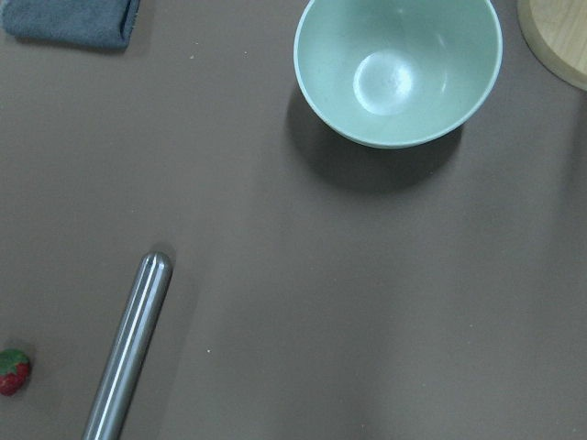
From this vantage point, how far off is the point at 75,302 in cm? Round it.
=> 35
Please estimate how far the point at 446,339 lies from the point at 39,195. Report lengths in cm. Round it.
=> 35
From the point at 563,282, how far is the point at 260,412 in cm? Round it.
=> 24
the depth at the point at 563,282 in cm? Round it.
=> 30
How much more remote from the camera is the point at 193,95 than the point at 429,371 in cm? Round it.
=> 5
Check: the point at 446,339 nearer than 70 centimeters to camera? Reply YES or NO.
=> YES
